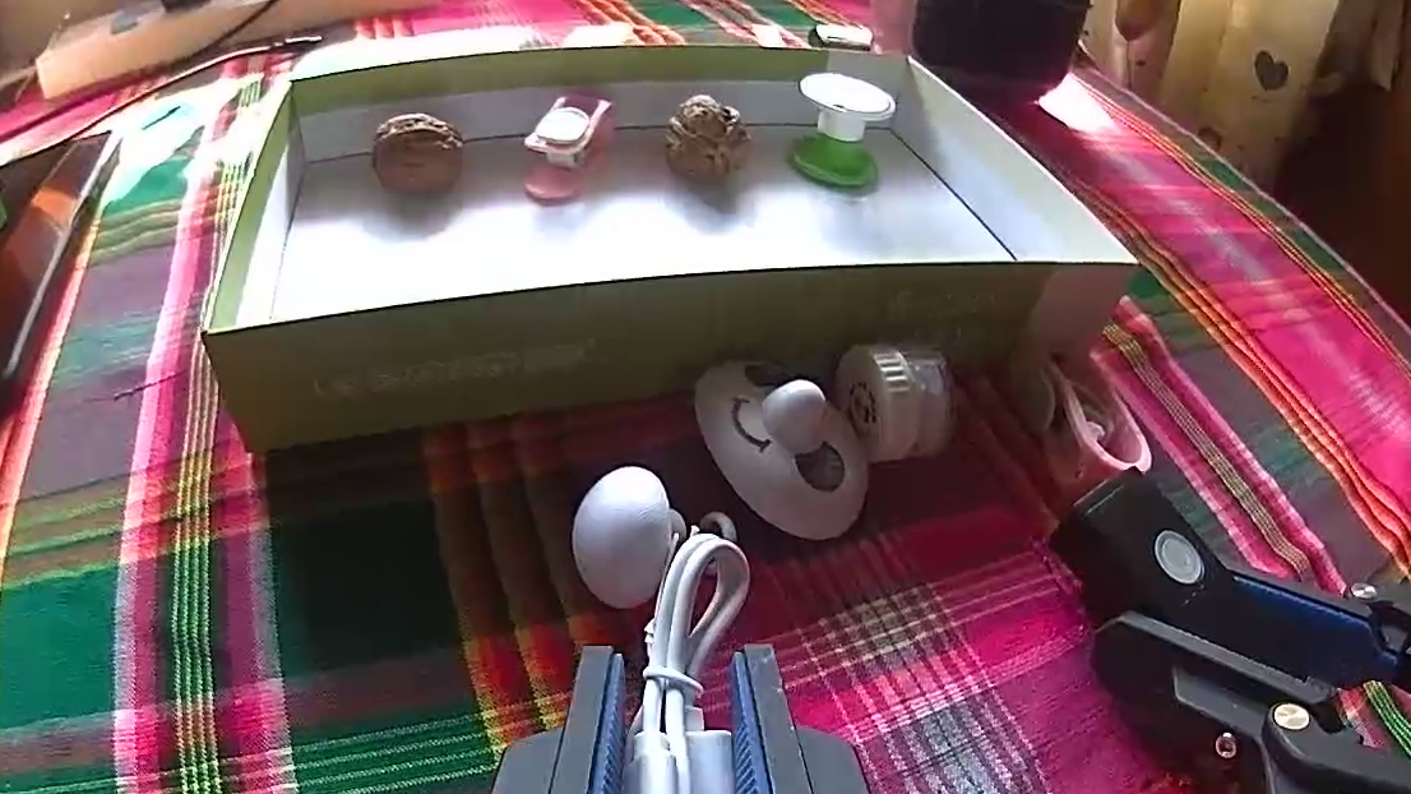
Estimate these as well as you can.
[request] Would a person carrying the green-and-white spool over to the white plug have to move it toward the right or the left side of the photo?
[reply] Left.
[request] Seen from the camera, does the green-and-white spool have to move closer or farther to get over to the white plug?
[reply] Closer.
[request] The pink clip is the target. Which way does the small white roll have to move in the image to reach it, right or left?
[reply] Left.
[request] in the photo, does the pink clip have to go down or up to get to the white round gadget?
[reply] Down.
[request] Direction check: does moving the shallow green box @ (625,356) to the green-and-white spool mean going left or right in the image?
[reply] Right.
